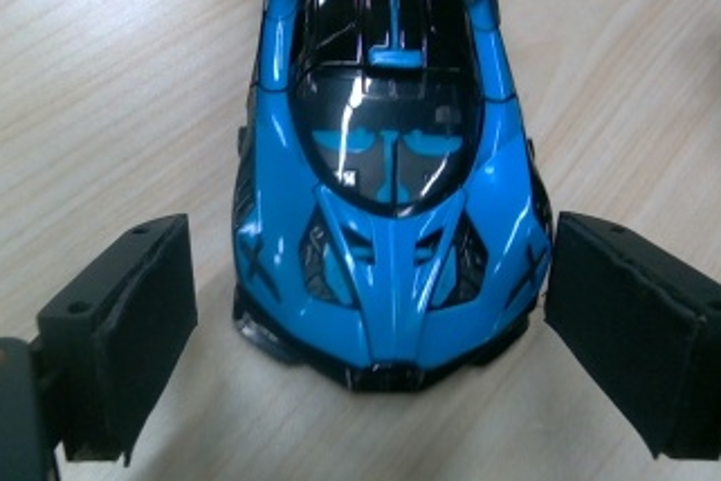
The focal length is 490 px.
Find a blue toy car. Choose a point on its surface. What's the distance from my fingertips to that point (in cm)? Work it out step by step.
Where the fingertips would meet: pixel (365, 244), depth ≈ 11.4 cm
Blue toy car: pixel (391, 228), depth ≈ 10.1 cm
Forward = object depth - fingertip depth = 10.1 - 11.4 = -1.3 cm
Right of the fingertips ≈ 0.4 cm
Down from the fingertips ≈ -0.4 cm
Distance = sqrt(forward^2 + right^2 + down^2) = sqrt((-1.3)^2 + 0.4^2 + (-0.4)^2) = 1.4 cm
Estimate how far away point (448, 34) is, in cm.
11.4
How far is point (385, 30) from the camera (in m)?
0.112
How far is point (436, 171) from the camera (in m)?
0.105
